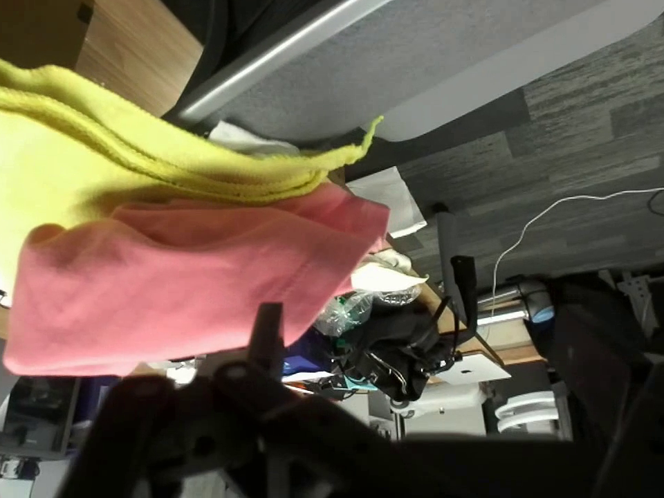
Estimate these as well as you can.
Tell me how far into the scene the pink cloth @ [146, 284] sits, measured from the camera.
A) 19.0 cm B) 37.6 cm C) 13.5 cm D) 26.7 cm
A
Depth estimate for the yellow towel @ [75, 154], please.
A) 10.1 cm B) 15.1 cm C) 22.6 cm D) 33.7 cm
C
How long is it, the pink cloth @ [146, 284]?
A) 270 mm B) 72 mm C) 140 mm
C
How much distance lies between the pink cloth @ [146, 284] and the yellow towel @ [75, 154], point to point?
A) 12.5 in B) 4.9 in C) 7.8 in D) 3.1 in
D
